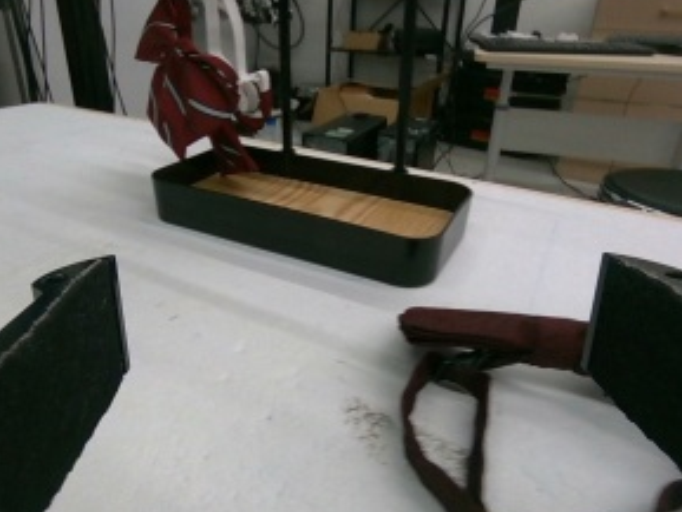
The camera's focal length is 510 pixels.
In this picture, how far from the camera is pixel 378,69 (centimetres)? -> Roughly 306.9 centimetres.
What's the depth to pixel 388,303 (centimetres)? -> 26.5 centimetres, roughly.
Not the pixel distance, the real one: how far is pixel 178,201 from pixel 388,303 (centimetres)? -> About 15.3 centimetres apart.
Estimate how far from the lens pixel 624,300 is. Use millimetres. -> 81 millimetres or so.
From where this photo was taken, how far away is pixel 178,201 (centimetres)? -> 32.4 centimetres or so.
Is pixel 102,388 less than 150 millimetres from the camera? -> yes
